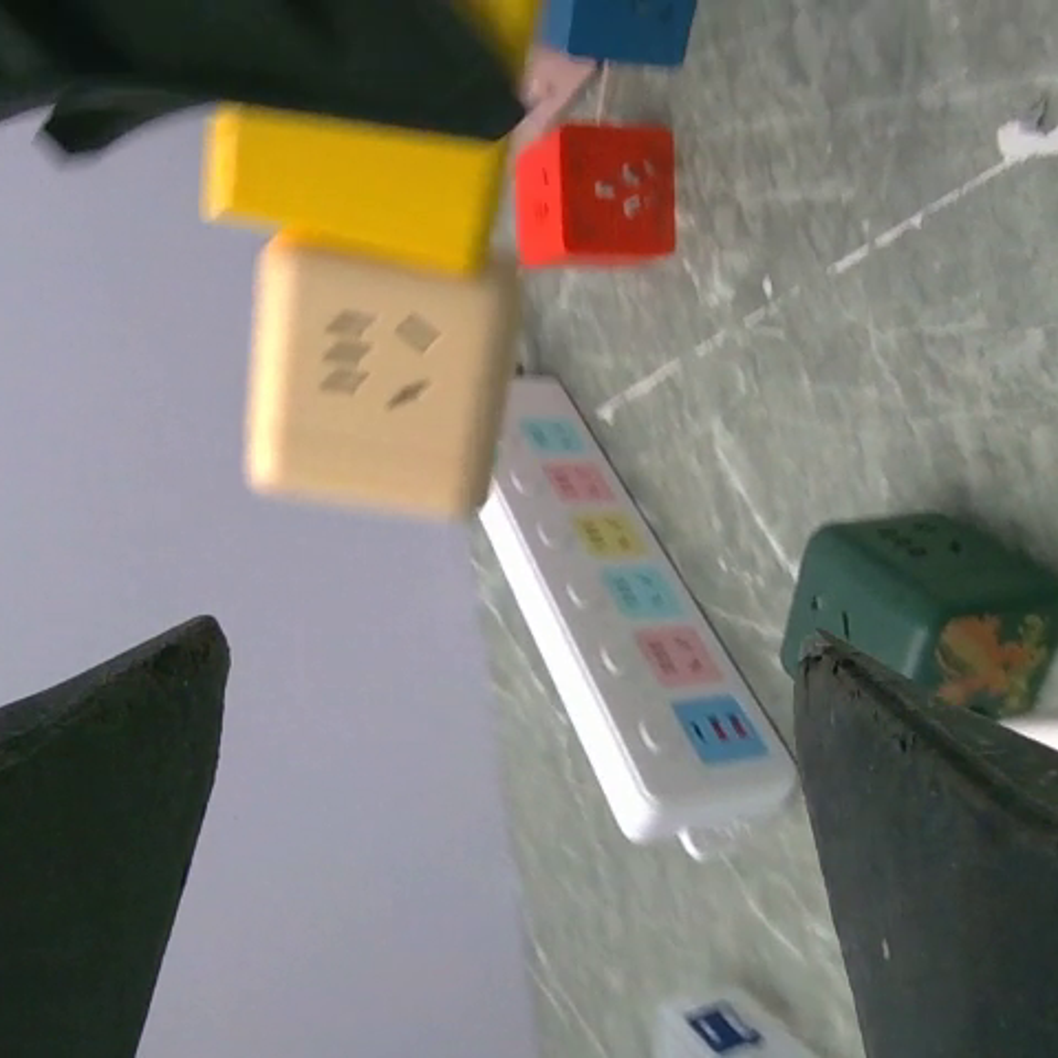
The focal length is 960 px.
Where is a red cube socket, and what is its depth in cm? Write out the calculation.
Position in the image: (594, 177)
Edge pixels: (595, 124), (595, 265)
Span in the image = 265 - 124 = 141 px
True span ≈ 6.4 cm
Distance = focal length * true span / span in the image = 960 * 6.4 / 141 = 43.6 cm
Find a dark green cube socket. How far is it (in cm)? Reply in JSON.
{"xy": [918, 589], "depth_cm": 26.2}
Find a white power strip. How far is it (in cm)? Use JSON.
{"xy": [697, 772], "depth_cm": 38.6}
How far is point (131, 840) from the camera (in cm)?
11.4
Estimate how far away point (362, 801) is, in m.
0.750
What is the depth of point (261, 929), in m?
0.710
